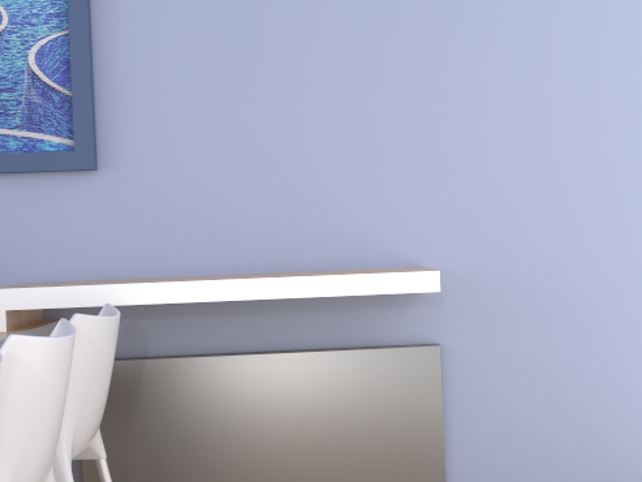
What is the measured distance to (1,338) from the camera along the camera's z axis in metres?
3.10

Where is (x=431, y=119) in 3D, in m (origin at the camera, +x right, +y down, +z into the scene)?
(0.37, -0.40, 3.80)

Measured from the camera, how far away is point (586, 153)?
12.5ft

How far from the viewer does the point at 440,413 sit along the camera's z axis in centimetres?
372

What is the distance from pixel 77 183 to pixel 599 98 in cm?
173

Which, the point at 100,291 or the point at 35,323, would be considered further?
the point at 35,323

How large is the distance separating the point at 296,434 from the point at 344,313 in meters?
0.42

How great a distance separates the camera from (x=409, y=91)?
3795 mm

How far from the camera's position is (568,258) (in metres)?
3.80

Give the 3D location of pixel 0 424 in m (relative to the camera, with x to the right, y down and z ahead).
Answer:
(-0.60, 0.35, 2.22)

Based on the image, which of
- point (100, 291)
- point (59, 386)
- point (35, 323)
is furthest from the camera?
point (35, 323)

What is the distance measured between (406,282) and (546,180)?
29.6 inches

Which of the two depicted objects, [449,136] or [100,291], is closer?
[100,291]

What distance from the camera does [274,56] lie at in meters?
3.79

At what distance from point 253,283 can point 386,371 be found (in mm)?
635

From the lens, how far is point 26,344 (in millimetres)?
2241

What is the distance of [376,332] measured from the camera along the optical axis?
380cm

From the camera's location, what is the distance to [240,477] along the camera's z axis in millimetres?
3714

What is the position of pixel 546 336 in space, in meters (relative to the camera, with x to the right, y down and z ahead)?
(0.75, 0.32, 3.80)

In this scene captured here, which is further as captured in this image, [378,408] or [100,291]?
[378,408]

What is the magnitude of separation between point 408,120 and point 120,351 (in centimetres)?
120

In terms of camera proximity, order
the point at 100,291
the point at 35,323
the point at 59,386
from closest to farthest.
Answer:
the point at 59,386
the point at 100,291
the point at 35,323

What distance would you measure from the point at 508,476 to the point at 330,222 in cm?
103
